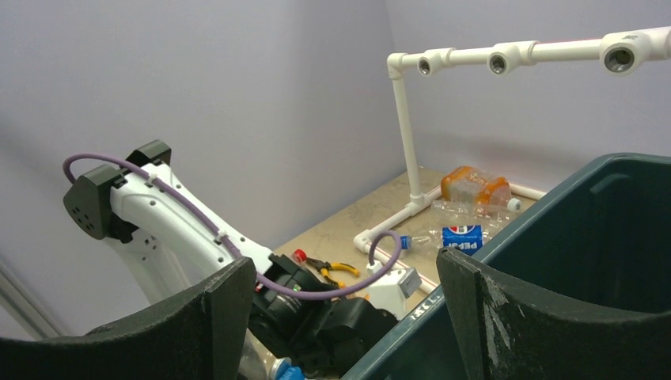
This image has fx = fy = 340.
[INFO] distance from camera to the point at (225,62) (cm): 72.0
[INFO] the point at (126,48) depth (from camera) (cm): 63.2
[INFO] estimated 3D distance, the point at (194,306) to the point at (176,172) (cm): 71.3
[INFO] sensor-to-point at (148,332) distance (cm): 7.4
[INFO] depth to the point at (176,172) (cm): 73.0
[INFO] distance from camera to the point at (501,330) (cm): 8.5
[INFO] depth to the point at (243,248) (cm): 36.6
